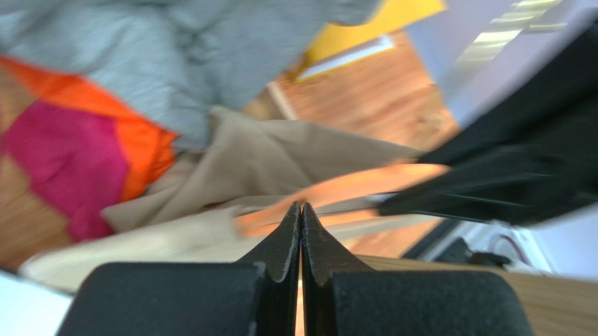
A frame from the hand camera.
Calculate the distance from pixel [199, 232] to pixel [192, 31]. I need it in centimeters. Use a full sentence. distance from pixel [199, 232] to pixel [192, 31] is roughly 28.9 cm
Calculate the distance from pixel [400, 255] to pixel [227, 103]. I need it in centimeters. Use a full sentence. distance from pixel [400, 255] to pixel [227, 103] is roughly 41.7 cm
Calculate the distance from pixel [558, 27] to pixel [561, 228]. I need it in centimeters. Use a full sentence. distance from pixel [558, 27] to pixel [561, 228] is roughly 43.6 cm
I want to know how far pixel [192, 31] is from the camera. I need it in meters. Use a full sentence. The distance from the camera to pixel [192, 31] is 0.361 m.
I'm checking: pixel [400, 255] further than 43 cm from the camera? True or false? True.
